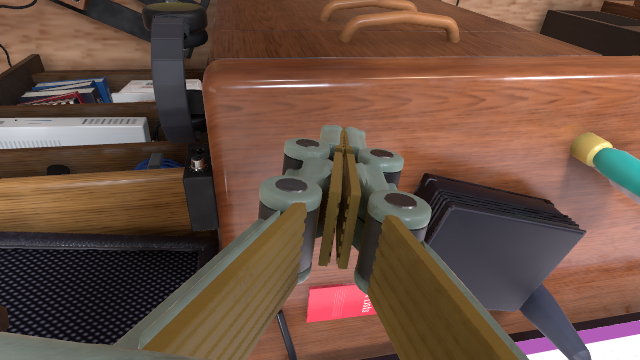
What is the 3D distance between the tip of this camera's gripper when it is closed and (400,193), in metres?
0.073

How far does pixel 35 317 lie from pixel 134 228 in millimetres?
181

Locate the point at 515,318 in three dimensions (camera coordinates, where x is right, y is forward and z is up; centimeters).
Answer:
(37.2, 70.9, -26.3)

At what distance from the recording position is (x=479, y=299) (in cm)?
51.8

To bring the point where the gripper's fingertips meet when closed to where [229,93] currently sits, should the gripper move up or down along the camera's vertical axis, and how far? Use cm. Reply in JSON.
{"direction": "up", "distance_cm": 7.6}

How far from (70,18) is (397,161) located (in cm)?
113.5

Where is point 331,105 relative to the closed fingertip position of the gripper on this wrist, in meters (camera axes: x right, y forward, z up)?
(0.002, 0.192, 0.070)

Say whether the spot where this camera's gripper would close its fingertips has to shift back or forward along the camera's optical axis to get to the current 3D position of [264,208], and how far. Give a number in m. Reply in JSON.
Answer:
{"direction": "back", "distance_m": 0.080}

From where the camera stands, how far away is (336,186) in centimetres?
13.1

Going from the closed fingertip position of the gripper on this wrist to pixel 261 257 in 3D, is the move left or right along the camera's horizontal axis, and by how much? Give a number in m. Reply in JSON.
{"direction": "left", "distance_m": 0.024}

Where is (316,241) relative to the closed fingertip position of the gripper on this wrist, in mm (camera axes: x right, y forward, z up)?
(-15, 295, -89)

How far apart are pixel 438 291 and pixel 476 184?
0.441m

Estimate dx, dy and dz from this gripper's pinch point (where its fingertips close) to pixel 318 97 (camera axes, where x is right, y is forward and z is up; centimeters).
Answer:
(-1.2, 18.4, 7.7)

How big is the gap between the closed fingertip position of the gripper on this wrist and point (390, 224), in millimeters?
91

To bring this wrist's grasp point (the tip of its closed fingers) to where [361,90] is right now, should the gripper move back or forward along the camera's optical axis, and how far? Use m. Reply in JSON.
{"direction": "forward", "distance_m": 0.190}

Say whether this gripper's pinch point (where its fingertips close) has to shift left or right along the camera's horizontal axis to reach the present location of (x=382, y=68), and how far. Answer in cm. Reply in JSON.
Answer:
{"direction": "right", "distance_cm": 5.6}

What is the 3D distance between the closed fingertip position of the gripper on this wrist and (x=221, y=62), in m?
0.247

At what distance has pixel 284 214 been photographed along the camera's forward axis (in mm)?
107

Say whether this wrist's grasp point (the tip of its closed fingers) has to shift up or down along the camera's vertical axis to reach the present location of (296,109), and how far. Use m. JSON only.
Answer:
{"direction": "up", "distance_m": 0.065}

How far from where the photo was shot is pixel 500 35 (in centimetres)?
59.2
